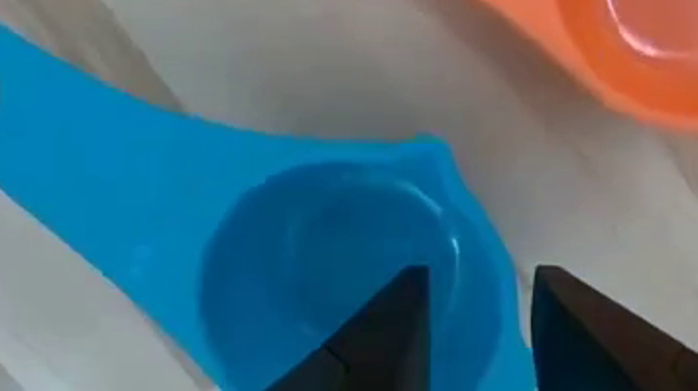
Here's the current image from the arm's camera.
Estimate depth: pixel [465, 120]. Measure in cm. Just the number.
14.6
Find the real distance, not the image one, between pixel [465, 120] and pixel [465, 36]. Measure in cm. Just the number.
1.9
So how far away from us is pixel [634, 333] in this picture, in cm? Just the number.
7.7
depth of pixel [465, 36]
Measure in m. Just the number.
0.142
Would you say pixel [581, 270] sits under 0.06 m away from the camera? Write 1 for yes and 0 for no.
0
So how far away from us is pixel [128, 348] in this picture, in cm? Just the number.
17.9
